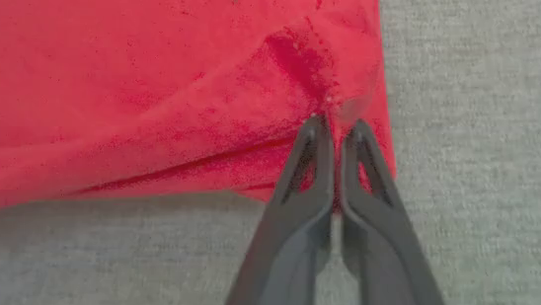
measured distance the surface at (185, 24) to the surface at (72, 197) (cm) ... 6
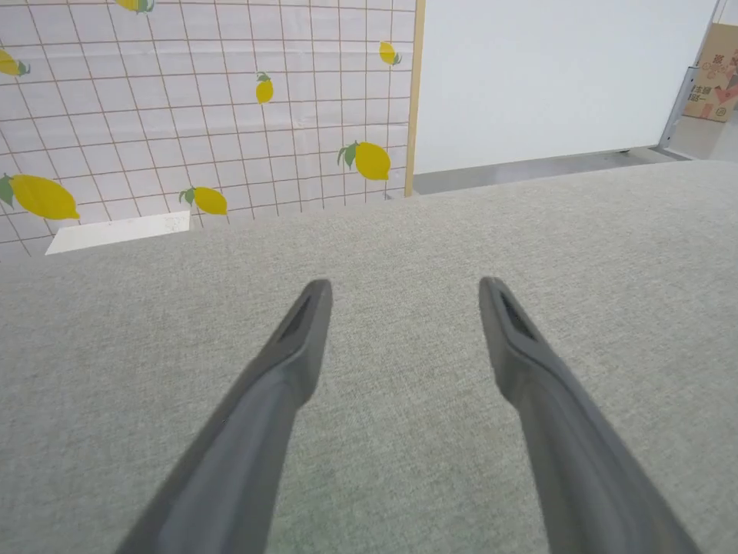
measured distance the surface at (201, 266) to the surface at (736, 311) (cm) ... 30
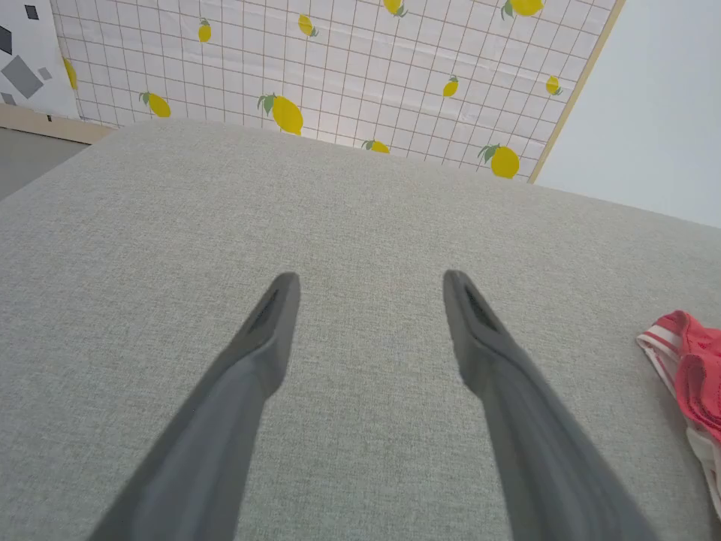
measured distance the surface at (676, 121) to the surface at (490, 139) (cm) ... 60
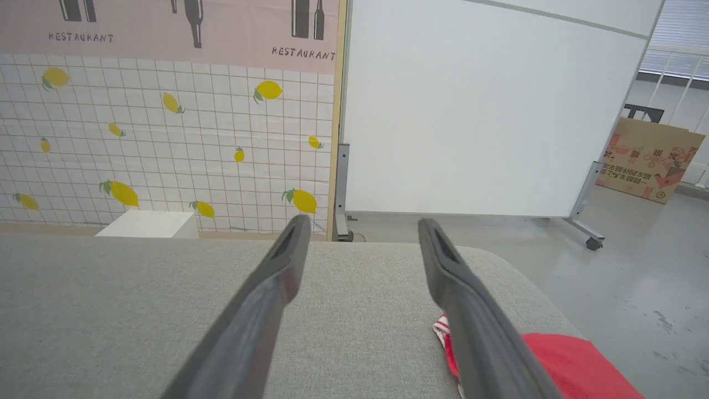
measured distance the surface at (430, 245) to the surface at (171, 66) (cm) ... 91
